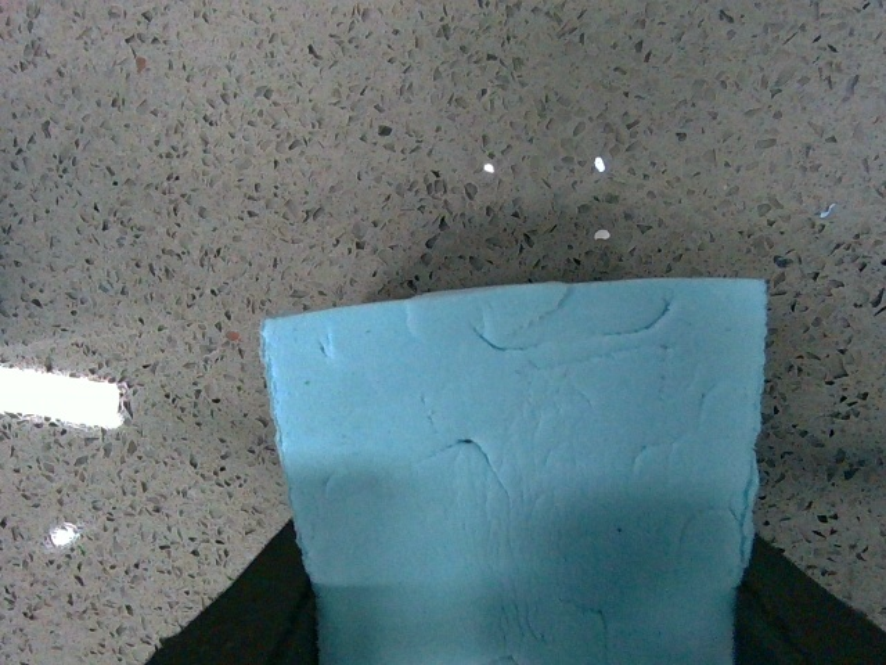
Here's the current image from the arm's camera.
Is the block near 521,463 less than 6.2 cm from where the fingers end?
yes
